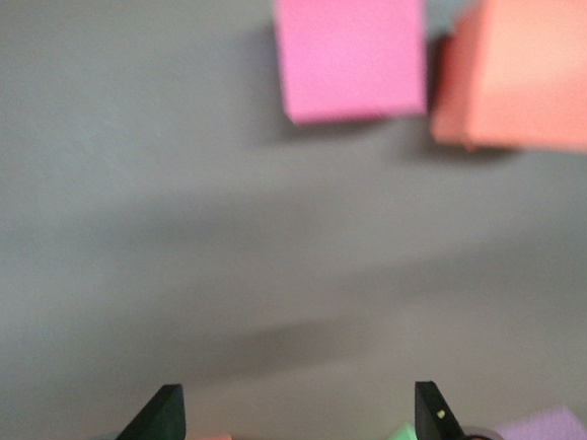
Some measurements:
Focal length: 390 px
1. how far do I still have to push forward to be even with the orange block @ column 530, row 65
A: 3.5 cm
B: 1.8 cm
B
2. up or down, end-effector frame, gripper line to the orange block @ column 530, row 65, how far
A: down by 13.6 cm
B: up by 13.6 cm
B
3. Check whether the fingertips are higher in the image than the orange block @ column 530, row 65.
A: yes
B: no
B
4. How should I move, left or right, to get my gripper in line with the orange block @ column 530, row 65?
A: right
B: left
A
